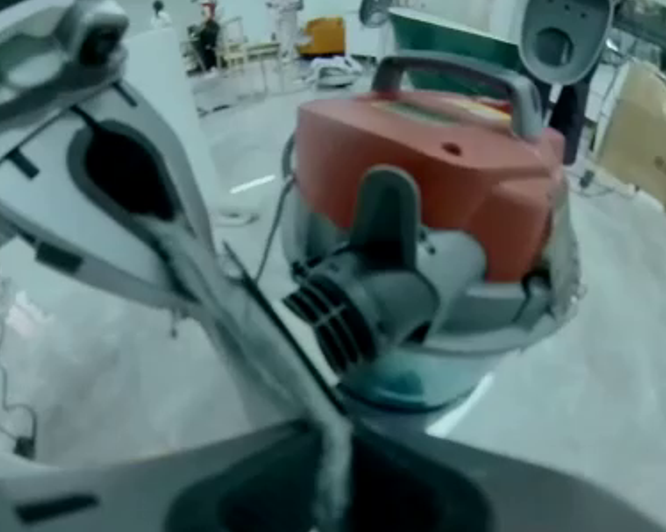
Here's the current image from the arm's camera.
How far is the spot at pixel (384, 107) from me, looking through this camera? 175 mm
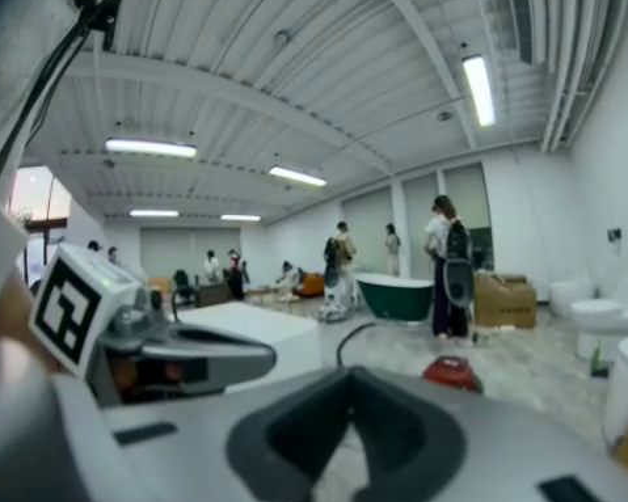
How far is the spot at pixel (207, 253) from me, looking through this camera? 5643 mm
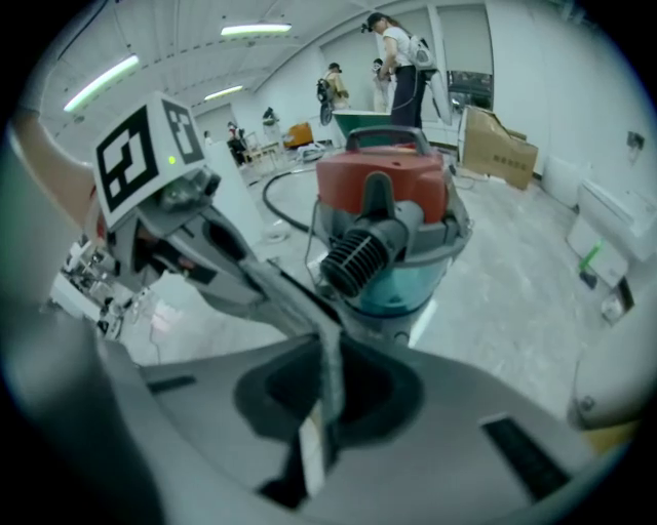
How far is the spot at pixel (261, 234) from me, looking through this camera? 932 mm
